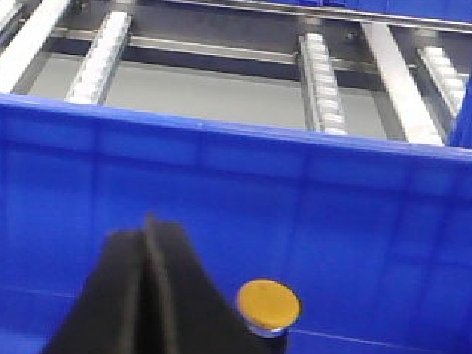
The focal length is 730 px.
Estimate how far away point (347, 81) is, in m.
1.09
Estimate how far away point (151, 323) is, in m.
0.09
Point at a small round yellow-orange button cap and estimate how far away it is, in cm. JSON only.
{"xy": [270, 305], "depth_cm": 44.2}
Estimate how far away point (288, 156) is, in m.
0.47
